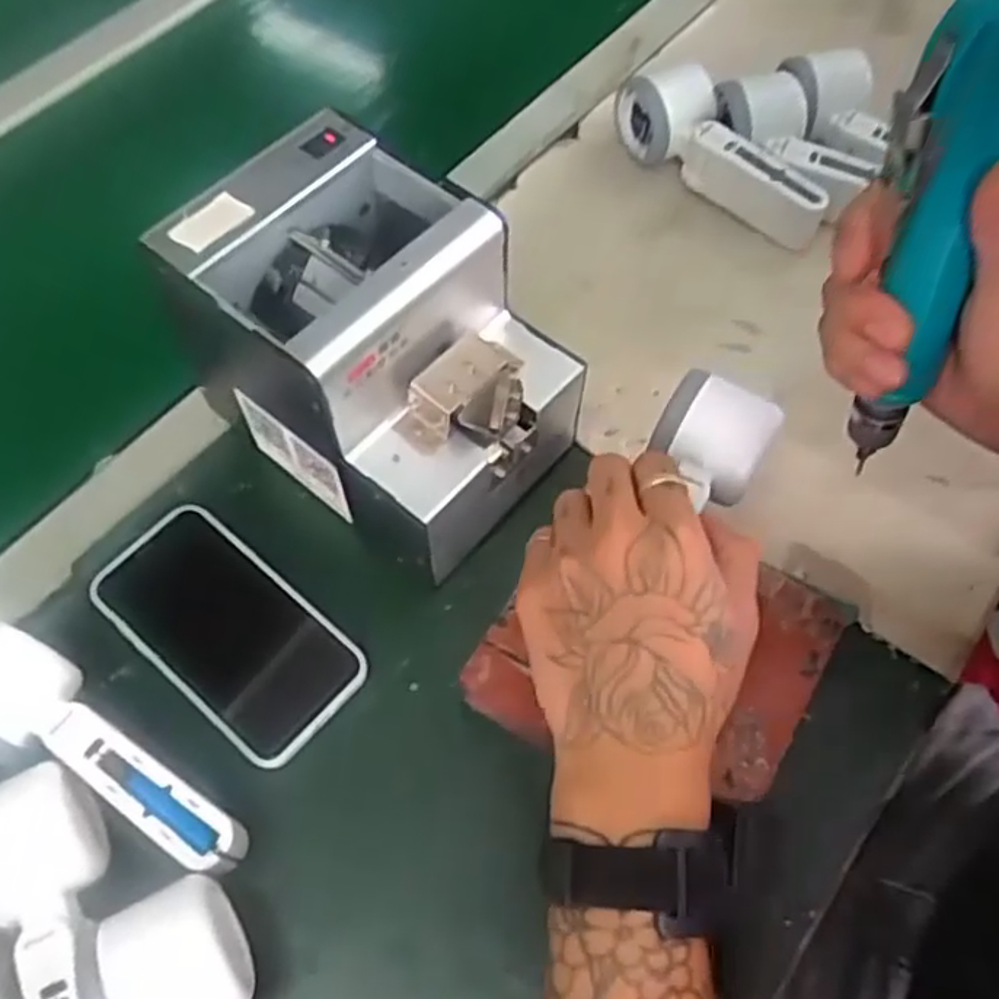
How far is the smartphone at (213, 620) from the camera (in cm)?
46.1
